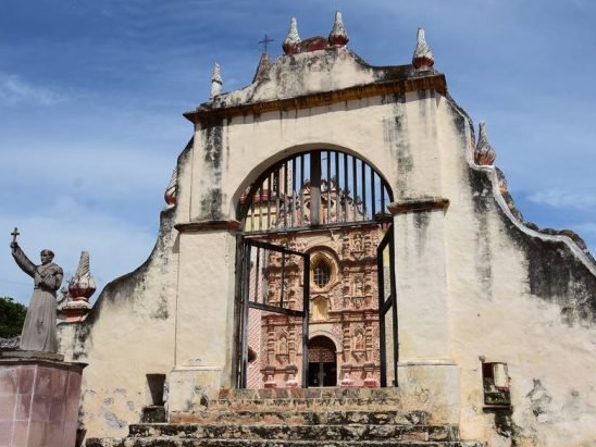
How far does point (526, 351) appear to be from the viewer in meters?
8.56

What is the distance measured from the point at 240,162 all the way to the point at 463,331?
158 inches

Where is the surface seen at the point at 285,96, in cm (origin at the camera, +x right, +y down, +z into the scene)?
(-18, -187, 1048)

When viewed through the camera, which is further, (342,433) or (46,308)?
(46,308)

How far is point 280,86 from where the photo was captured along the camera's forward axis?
10.6m

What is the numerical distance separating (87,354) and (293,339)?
58.8 feet

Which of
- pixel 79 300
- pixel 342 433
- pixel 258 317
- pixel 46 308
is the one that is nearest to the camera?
pixel 342 433

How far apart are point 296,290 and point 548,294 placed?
21.3 meters

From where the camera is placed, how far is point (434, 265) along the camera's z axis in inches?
358

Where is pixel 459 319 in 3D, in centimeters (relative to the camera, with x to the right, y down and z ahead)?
(205, 121, 896)

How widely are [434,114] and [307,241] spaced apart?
19.5 m

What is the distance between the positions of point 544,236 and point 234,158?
452 cm

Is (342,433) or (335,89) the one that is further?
(335,89)

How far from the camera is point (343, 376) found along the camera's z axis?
2758 centimetres

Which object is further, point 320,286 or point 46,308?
point 320,286

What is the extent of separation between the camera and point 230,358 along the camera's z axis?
32.7 ft

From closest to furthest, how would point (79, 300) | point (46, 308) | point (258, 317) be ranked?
1. point (46, 308)
2. point (79, 300)
3. point (258, 317)

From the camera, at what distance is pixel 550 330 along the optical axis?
849 centimetres

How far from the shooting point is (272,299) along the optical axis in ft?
94.9

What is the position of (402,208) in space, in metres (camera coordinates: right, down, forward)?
(1.39, -0.20, 9.38)

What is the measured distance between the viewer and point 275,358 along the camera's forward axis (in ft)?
92.9

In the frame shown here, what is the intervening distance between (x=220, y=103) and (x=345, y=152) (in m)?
2.11

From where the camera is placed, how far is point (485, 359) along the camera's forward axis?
8717 millimetres
